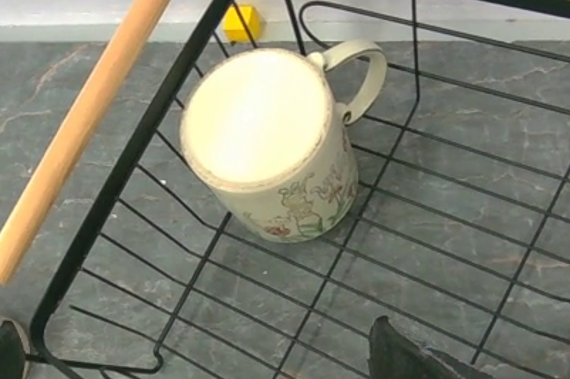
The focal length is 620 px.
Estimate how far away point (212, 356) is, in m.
0.50
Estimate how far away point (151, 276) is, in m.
0.55
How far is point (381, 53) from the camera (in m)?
0.43
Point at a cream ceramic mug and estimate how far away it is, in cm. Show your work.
Location: (267, 152)
Edge pixels: (185, 107), (350, 148)
Size in the image = √((350 − 185)² + (148 − 107)²) = 170 px
True size ≈ 11.2 cm
Distance = focal length × true size ÷ size in the image = 620 × 11.2 ÷ 170 = 40.8 cm
